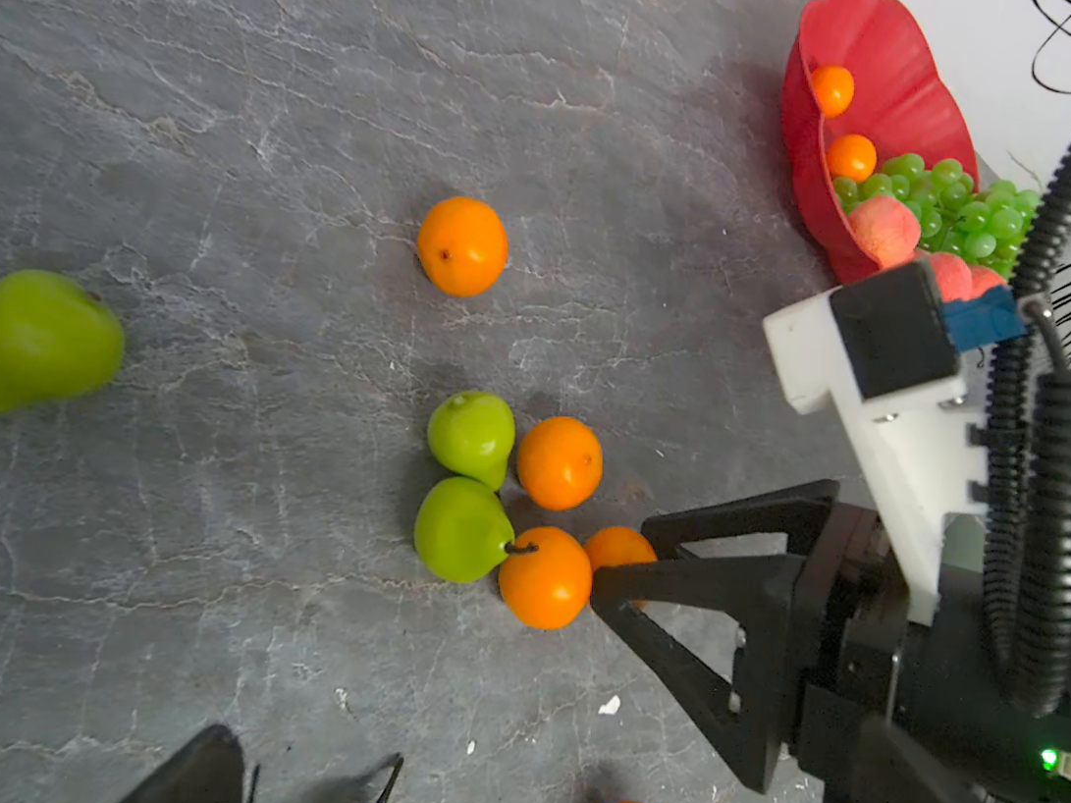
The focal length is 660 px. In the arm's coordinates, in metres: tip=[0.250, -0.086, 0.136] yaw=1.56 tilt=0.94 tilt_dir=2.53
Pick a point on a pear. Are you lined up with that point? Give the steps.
Pear: at (40, 341)
Where the gripper would land if lowered straight down: (271, 663)
Offset right in the picture ~ -0.067 m
Offset up in the picture ~ 0.072 m
Picture right, in the arm's axes = (cos(yaw), sin(yaw)) = (cos(1.56), sin(1.56)) = (0.011, 1.000)
Picture up, in the arm's axes = (-sin(yaw), cos(yaw)) = (-1.000, 0.011)
Move = offset right * picture right + offset up * picture up = -0.067 * (0.011, 1.000) + 0.072 * (-1.000, 0.011) = (-0.073, -0.066) m
New position = tip + move = (0.250, -0.086) + (-0.073, -0.066) = (0.177, -0.152) m
Distance to move = sqrt((-0.073)**2 + (-0.066)**2) = 0.098 m
Lined up (within 0.02 m)? 0.098 >= 0.02, so no
